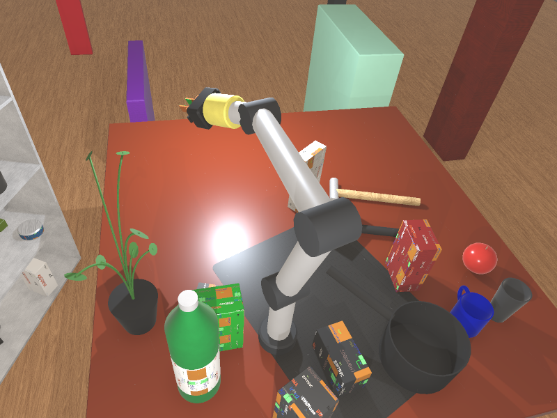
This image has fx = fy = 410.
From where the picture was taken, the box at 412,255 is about 0.95 m away.
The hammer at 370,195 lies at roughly 1.27 m from the camera.
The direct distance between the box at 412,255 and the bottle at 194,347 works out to 0.54 m.
